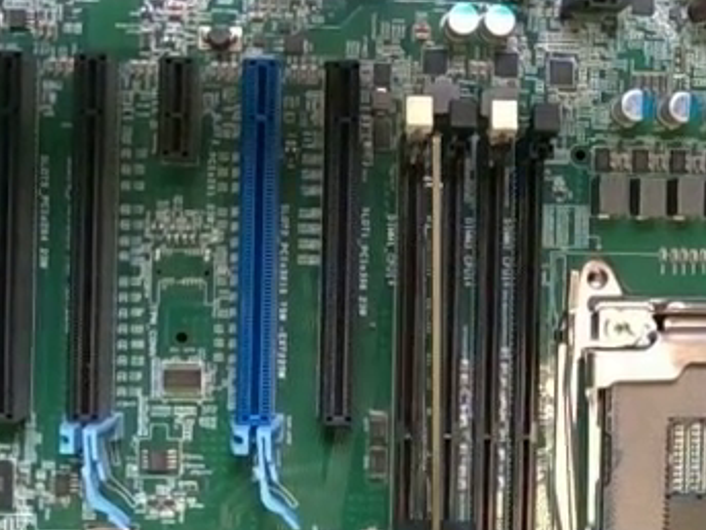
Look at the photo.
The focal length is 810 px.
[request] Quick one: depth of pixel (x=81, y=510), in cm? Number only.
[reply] 20.9
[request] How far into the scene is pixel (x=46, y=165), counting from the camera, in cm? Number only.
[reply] 20.6
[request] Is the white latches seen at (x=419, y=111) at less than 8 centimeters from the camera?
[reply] no
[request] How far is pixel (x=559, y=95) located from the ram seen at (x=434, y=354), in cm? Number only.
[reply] 7.6
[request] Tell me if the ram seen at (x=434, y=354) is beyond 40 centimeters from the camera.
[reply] no
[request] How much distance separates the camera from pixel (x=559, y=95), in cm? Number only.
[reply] 21.2
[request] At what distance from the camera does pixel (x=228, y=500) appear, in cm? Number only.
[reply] 21.1
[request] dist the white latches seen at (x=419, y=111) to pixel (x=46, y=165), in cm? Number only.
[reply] 9.6
